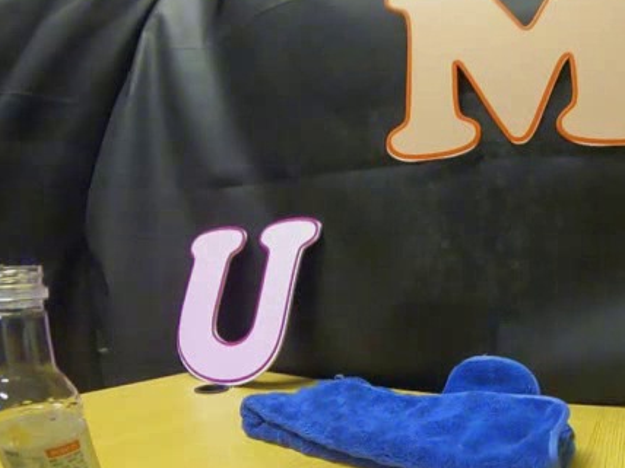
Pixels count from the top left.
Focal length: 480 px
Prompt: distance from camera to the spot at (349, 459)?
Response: 0.377m

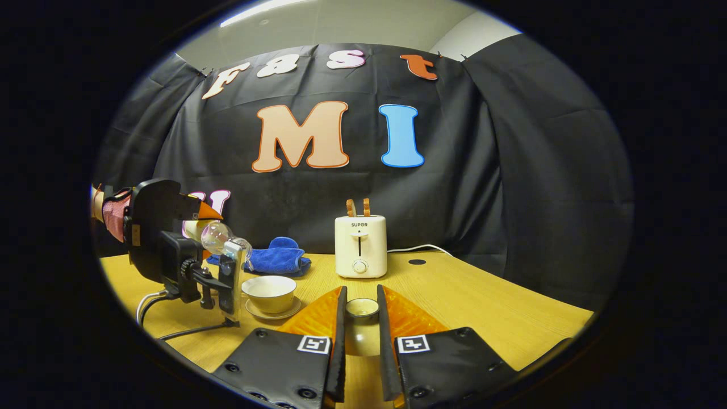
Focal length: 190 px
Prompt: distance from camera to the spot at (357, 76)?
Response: 0.666m

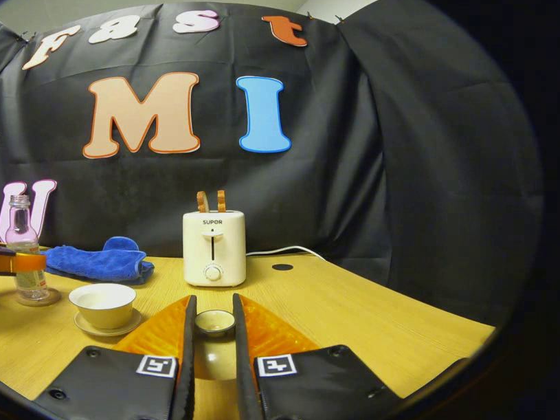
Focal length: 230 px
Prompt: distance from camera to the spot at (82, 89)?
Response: 0.429m

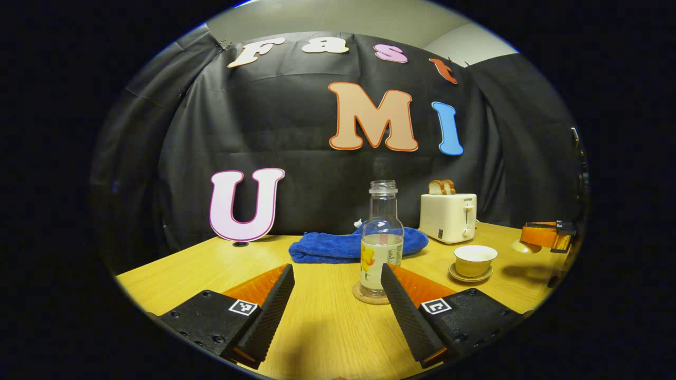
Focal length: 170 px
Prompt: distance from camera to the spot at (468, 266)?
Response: 0.179m

